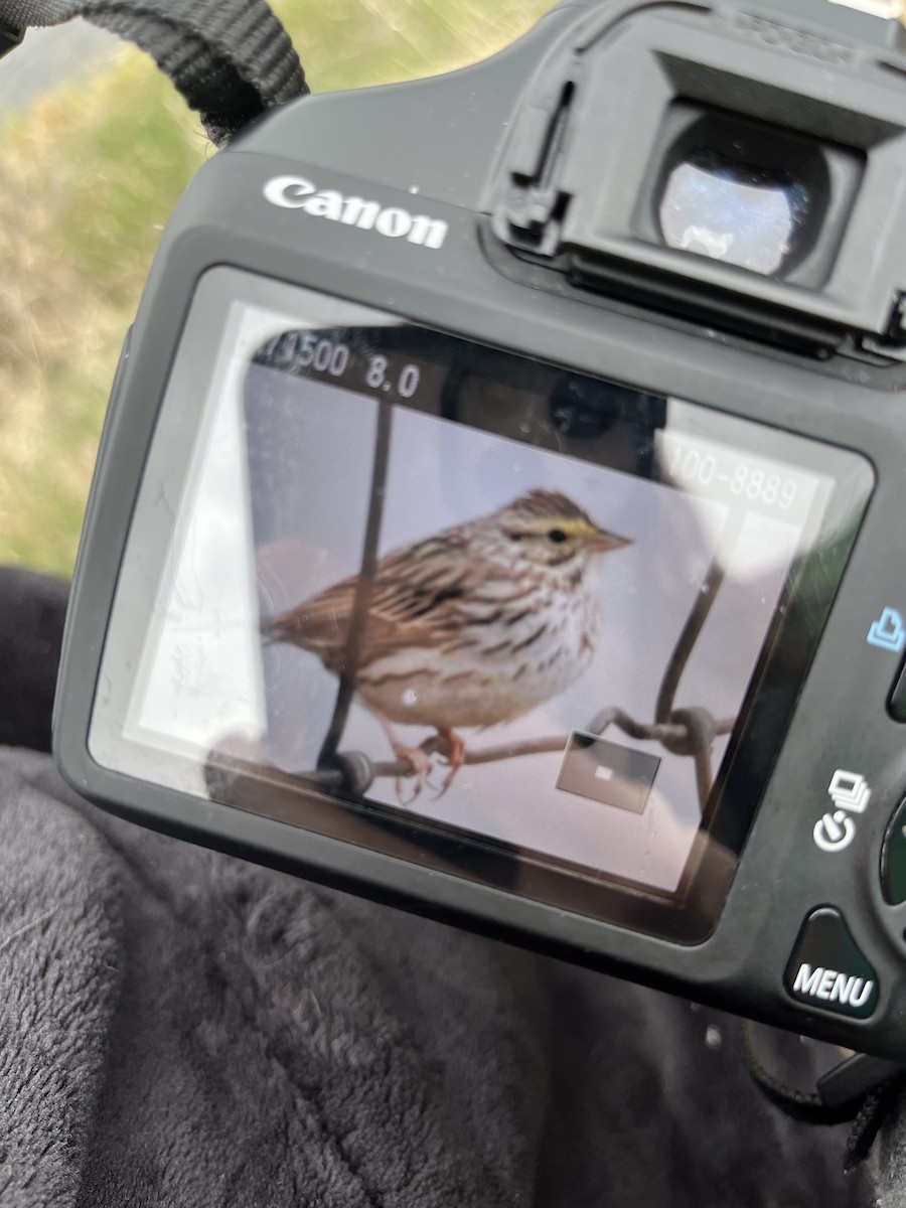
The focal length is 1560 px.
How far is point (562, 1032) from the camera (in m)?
0.182
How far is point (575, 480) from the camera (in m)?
0.140
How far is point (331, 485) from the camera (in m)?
0.141
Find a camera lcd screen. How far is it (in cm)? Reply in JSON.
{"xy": [470, 608], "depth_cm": 14.2}
